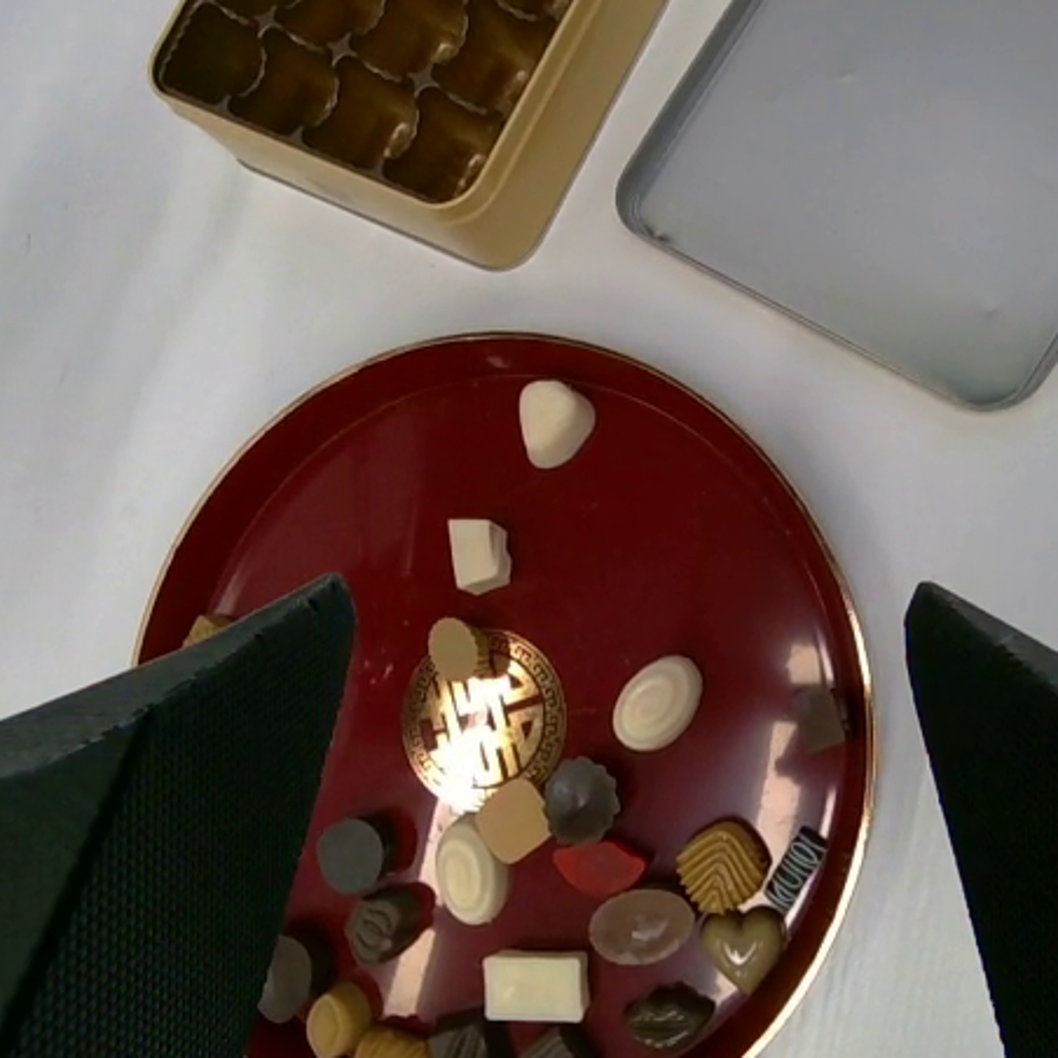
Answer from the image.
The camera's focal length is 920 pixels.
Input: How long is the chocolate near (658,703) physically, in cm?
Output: 3.9 centimeters or so.
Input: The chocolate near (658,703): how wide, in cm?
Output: Maybe 2.7 centimeters.
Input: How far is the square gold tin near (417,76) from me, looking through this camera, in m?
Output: About 0.357 meters from the camera.
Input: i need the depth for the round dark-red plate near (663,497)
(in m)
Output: It's 0.357 meters away.
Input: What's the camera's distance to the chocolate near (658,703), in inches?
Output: Depth: 13.1 inches.
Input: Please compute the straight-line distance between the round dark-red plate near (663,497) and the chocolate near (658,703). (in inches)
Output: 3.1 inches or so.
